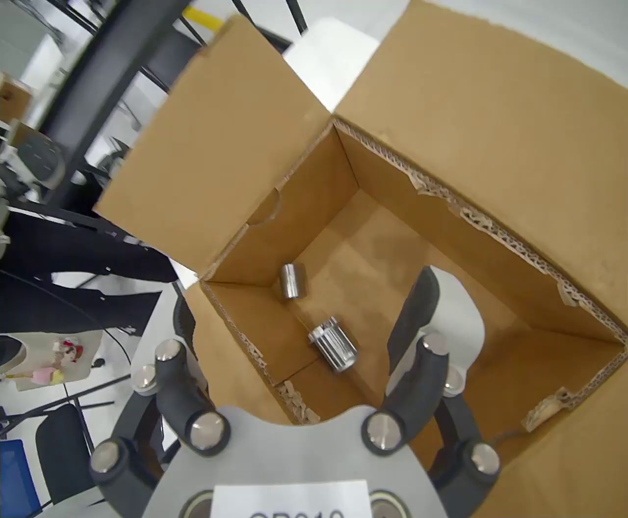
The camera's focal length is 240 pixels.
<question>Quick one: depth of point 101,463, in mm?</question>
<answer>58 millimeters.</answer>
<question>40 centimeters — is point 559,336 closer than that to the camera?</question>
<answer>Yes.</answer>
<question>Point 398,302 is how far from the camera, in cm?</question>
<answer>33.2 centimeters.</answer>
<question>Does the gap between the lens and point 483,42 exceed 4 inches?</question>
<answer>Yes.</answer>
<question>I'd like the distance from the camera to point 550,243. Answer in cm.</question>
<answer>15.4 centimeters.</answer>
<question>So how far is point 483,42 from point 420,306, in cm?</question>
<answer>23.9 centimeters.</answer>
